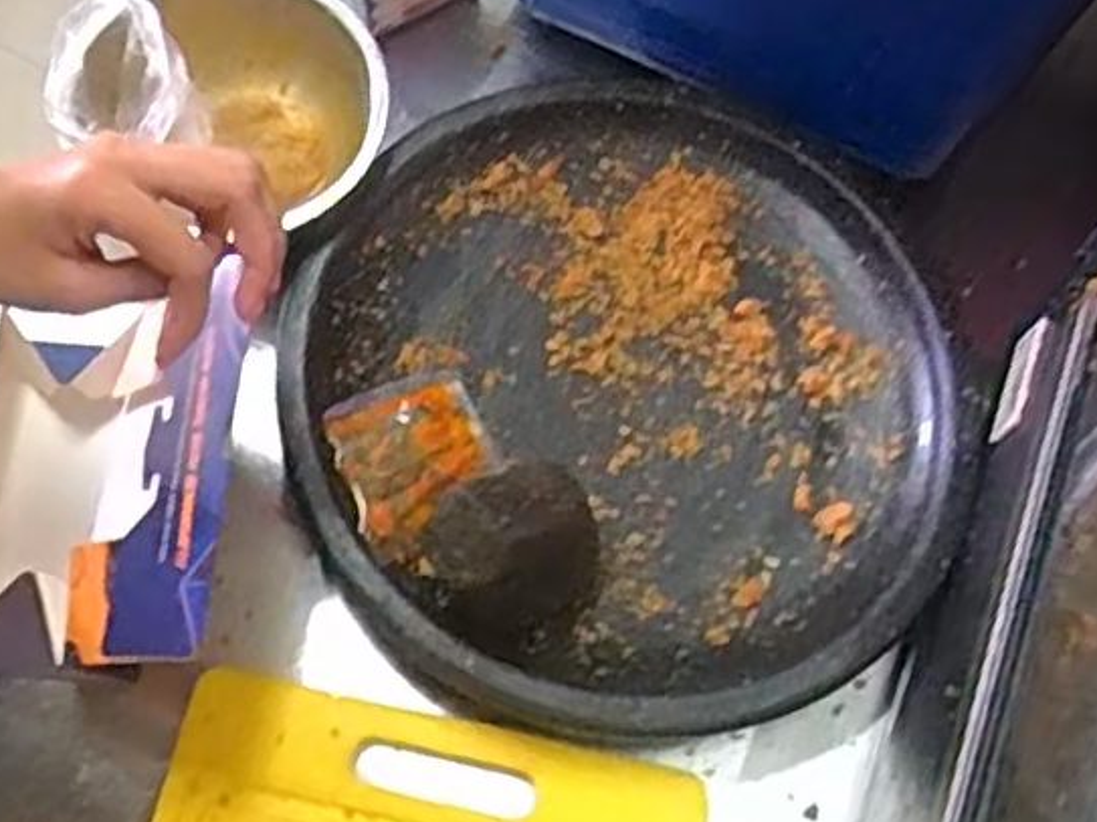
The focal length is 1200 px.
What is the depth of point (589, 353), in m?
0.61
